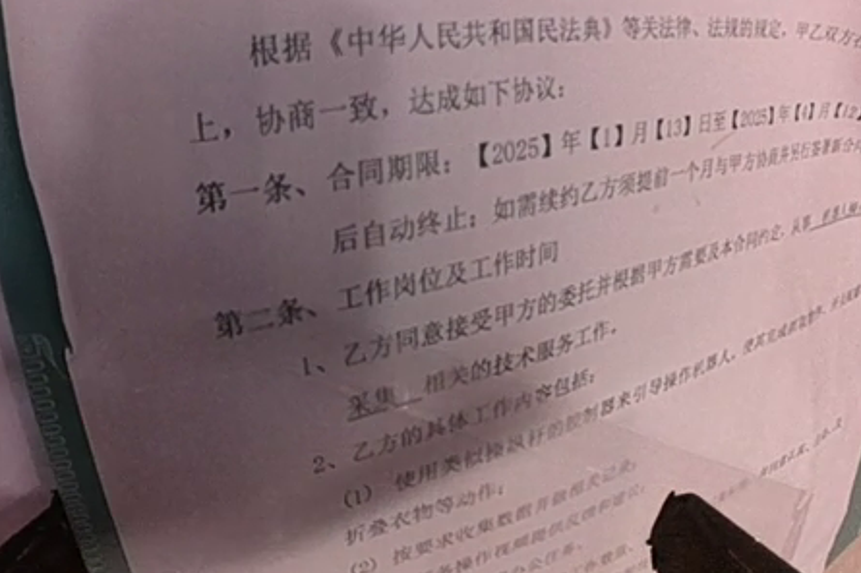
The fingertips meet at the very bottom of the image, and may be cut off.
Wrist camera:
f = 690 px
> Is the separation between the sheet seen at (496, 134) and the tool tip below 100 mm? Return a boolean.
true
